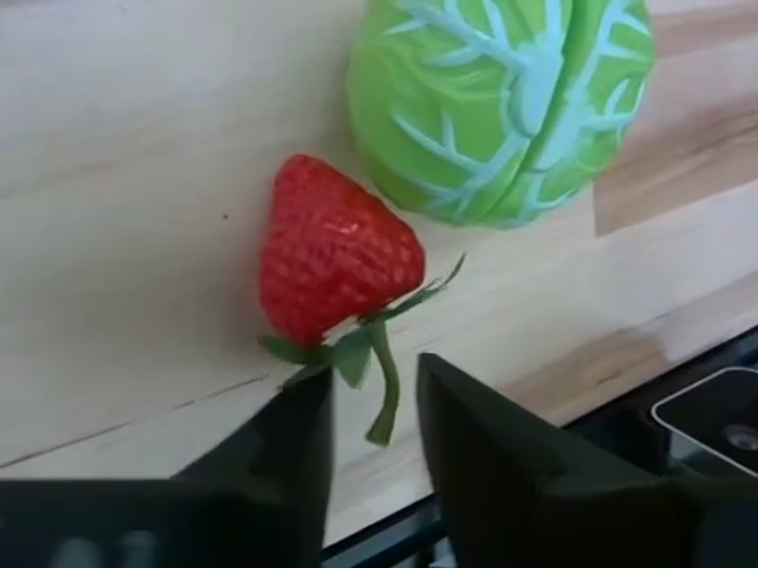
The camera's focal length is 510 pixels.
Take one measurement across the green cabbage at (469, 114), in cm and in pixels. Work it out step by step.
Real span ≈ 4.7 cm
Endpoints: (349, 114), (634, 114)
Span in the image = 634 - 349 = 285 px
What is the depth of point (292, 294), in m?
0.089
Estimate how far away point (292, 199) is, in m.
0.092
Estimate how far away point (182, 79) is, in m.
0.093
